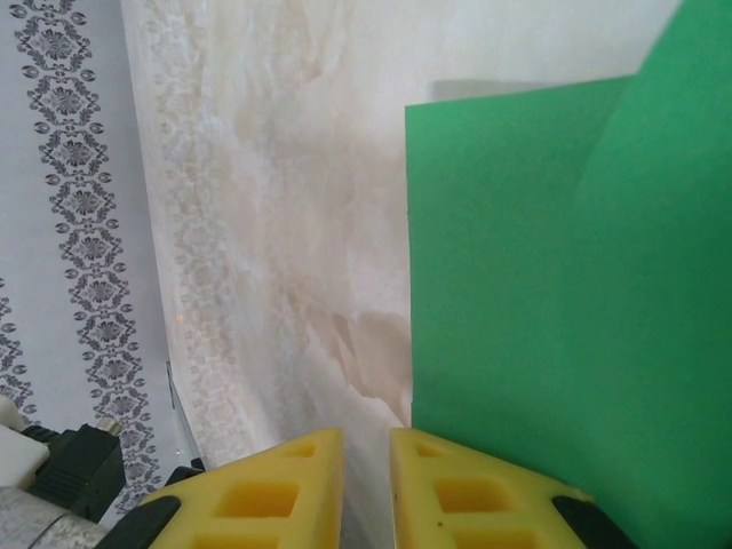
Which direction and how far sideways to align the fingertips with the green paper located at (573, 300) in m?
That's 0.028 m right.
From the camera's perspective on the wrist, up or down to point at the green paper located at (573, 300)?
Shift up, then it points at the green paper located at (573, 300).
